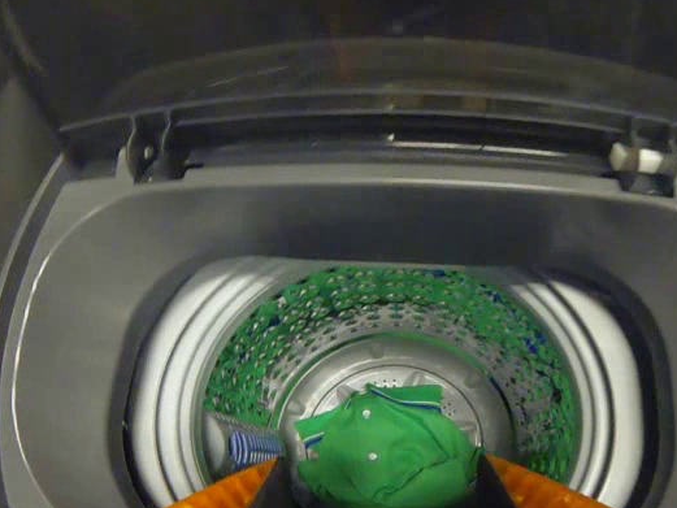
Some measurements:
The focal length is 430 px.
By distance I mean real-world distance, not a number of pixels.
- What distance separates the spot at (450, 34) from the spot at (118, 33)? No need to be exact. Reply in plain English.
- A string stretched from the spot at (450, 34) to the spot at (118, 33) would measure 0.14m.
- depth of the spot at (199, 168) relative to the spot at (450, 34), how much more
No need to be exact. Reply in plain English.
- Depth-wise, the spot at (199, 168) exceeds the spot at (450, 34) by 0.06m.
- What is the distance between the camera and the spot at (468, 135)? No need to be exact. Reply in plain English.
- The spot at (468, 135) has a depth from the camera of 0.18m.
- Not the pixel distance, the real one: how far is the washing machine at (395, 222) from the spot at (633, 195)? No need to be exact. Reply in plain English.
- The real-world distance between the washing machine at (395, 222) and the spot at (633, 195) is approximately 0.10m.
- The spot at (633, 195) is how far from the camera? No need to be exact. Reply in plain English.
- The spot at (633, 195) has a depth from the camera of 0.14m.
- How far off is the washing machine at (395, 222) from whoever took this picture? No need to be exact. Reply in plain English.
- By my estimate, the washing machine at (395, 222) is 0.17m from the camera.
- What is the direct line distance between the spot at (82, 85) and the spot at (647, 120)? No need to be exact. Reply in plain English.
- The spot at (82, 85) and the spot at (647, 120) are 0.27m apart.
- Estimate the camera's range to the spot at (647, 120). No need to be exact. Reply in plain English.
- Measured from the camera, the spot at (647, 120) is 0.14m away.
